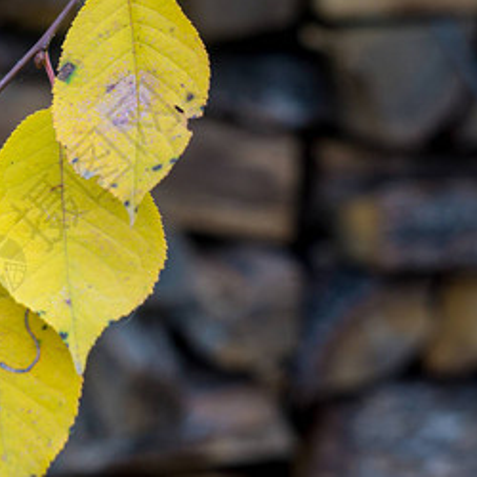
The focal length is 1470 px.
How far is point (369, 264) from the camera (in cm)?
112.0
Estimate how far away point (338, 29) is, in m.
1.090
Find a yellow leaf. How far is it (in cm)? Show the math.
Position in the image: (65, 239)
Edges: (6, 142), (117, 317)
Size in the image = sqrt((117 - 6)^2 + (317 - 142)^2) = 207 px
Physical size ≈ 5.6 cm
Distance = focal length * physical size / size in the image = 1470 * 5.6 / 207 = 39.8 cm
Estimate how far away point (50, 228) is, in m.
0.400
